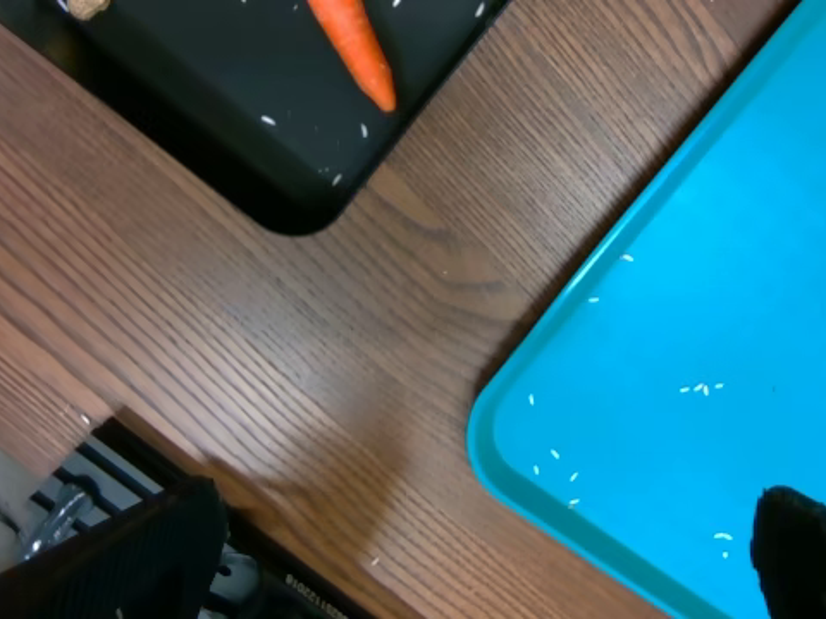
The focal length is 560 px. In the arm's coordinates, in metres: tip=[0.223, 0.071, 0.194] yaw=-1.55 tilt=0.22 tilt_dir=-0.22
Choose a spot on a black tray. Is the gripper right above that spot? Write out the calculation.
Black tray: at (207, 67)
Where the gripper would land: (467, 282)
Offset right in the image ≈ -0.122 m
Offset up in the image ≈ 0.103 m
Image right, in the arm's axes = (cos(yaw), sin(yaw)) = (cos(-1.55), sin(-1.55)) = (0.021, -1.000)
Image up, in the arm's axes = (-sin(yaw), cos(yaw)) = (1.000, 0.021)
Move = offset right · image right + offset up · image up = -0.122 · (0.021, -1.000) + 0.103 · (1.000, 0.021) = (0.100, 0.124) m
Target = tip + move = (0.223, 0.071) + (0.100, 0.124) = (0.323, 0.195) m
Distance to move = √(0.100² + 0.124²) = 0.159 m
Lined up (within 0.02 m)? 0.159 ≥ 0.02, so no
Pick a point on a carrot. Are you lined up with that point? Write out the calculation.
Carrot: at (357, 42)
Where the gripper would land: (467, 282)
Offset right in the image ≈ -0.049 m
Offset up in the image ≈ 0.110 m
Image right, in the arm's axes = (cos(yaw), sin(yaw)) = (cos(-1.55), sin(-1.55)) = (0.021, -1.000)
Image up, in the arm's axes = (-sin(yaw), cos(yaw)) = (1.000, 0.021)
Move = offset right · image right + offset up · image up = -0.049 · (0.021, -1.000) + 0.110 · (1.000, 0.021) = (0.109, 0.051) m
Target = tip + move = (0.223, 0.071) + (0.109, 0.051) = (0.332, 0.122) m
Distance to move = √(0.109² + 0.051²) = 0.120 m
Lined up (within 0.02 m)? 0.120 ≥ 0.02, so no
